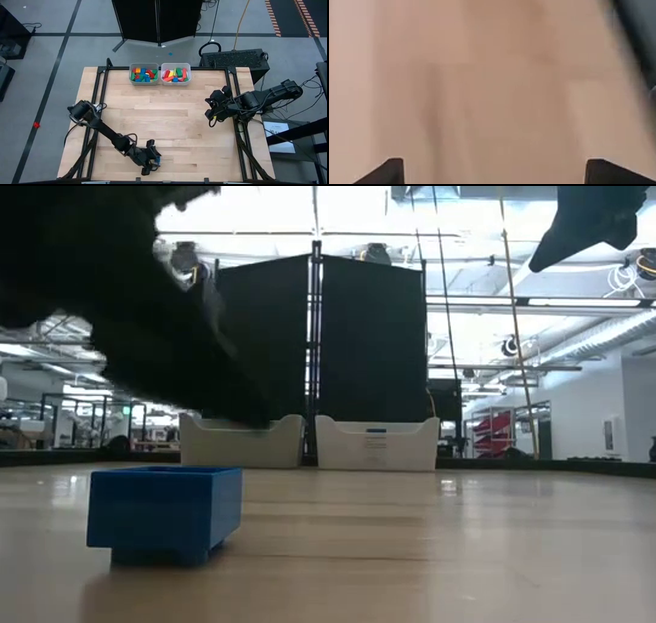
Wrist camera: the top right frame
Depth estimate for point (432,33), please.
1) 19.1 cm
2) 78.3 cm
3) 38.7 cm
1
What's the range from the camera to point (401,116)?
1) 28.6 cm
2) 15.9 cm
2
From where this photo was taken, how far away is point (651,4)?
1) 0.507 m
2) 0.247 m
2
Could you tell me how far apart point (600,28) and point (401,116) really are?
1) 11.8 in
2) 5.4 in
2
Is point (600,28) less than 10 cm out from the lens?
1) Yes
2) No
2
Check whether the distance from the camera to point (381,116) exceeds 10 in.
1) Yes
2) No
2
